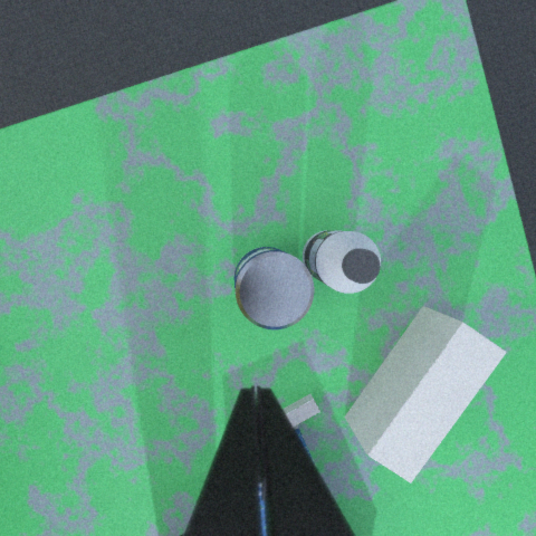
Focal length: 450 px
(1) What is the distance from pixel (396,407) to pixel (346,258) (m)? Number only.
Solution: 0.177
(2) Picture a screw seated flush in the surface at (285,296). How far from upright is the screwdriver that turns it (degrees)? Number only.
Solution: 0
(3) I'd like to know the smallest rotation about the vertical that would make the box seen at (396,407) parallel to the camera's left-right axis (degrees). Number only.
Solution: 56
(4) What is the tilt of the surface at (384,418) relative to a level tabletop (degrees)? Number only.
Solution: 90
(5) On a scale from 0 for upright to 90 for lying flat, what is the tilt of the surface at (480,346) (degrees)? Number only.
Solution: 90
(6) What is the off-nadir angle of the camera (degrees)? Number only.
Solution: 7
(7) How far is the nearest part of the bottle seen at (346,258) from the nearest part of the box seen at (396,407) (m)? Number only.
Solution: 0.098
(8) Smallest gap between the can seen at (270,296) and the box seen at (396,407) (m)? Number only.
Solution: 0.136
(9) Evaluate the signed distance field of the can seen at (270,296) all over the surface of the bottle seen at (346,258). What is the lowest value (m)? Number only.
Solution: 0.010
